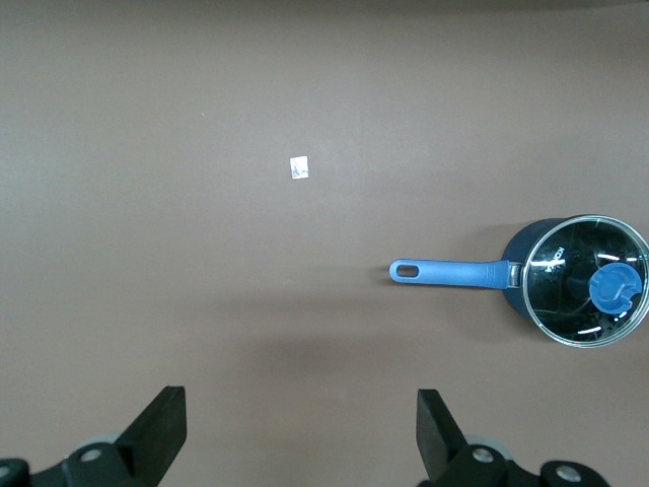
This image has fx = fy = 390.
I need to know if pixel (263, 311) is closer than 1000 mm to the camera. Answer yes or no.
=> Yes.
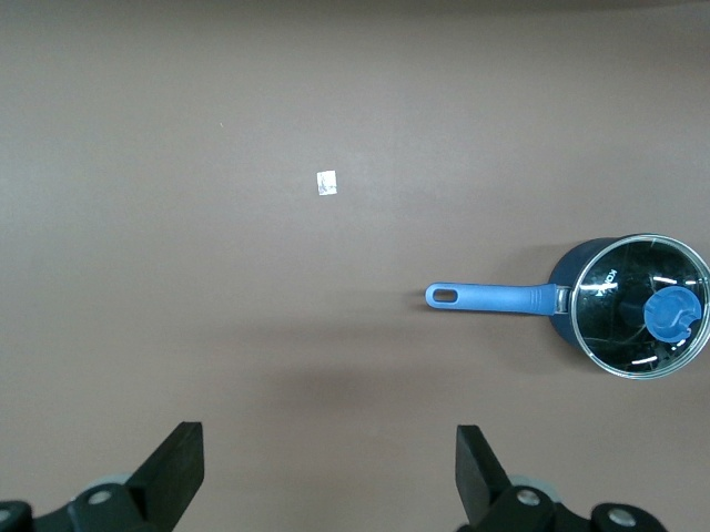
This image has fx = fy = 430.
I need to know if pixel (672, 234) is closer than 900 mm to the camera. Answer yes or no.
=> Yes.
